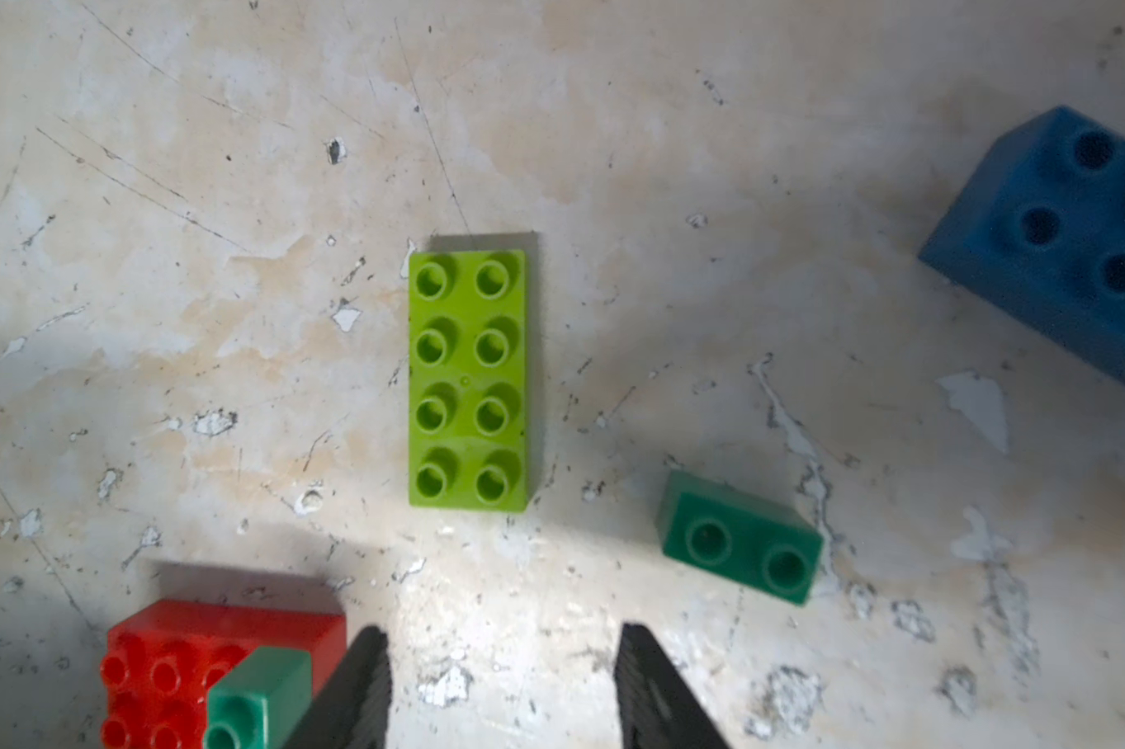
depth from camera for the blue brick located at (x=1109, y=269)
Answer in a sentence.
Answer:
In this image, the depth of the blue brick located at (x=1109, y=269) is roughly 110 millimeters.
The lime brick located at (x=468, y=378) — how wide is it in reality? Answer in a sentence.
Answer:
The lime brick located at (x=468, y=378) has a width of 31 millimeters.
What's the straight distance from the lime brick located at (x=468, y=378) over to the blue brick located at (x=1109, y=269)? Answer in a sentence.
Answer:
A straight line from the lime brick located at (x=468, y=378) to the blue brick located at (x=1109, y=269) would be 134 millimeters long.
For this image, determine the depth of the lime brick located at (x=468, y=378). Answer in a sentence.
Answer:
The lime brick located at (x=468, y=378) appears at a camera distance of 143 millimeters.
